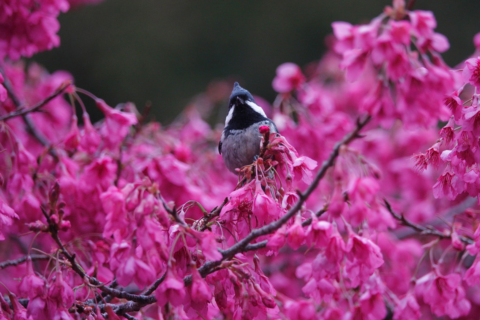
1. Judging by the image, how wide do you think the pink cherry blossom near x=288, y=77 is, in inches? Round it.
I'd say 1in.
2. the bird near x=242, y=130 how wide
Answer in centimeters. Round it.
Around 4cm across.
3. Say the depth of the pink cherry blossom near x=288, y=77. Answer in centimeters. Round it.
About 51cm.
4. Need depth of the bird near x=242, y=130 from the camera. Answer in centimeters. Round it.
Maybe 45cm.
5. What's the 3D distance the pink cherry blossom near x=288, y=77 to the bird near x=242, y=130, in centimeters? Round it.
Just about 8cm.
